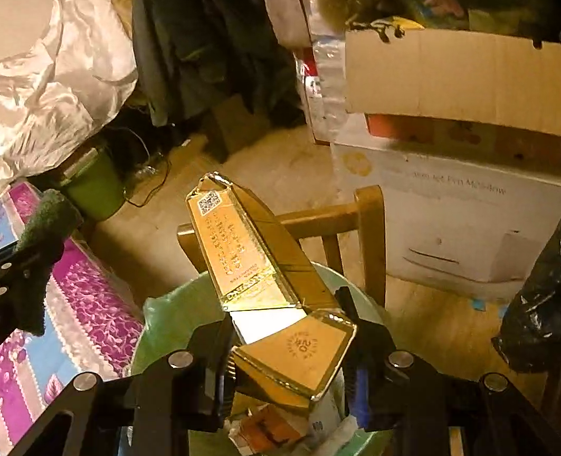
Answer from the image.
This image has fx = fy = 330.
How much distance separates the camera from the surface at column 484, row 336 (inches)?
26.3in
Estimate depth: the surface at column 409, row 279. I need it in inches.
32.2in
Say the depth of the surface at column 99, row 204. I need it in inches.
53.0in
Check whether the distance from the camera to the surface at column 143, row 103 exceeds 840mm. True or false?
true
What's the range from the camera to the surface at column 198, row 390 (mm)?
73mm
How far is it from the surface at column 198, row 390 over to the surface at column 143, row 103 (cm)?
157.6cm
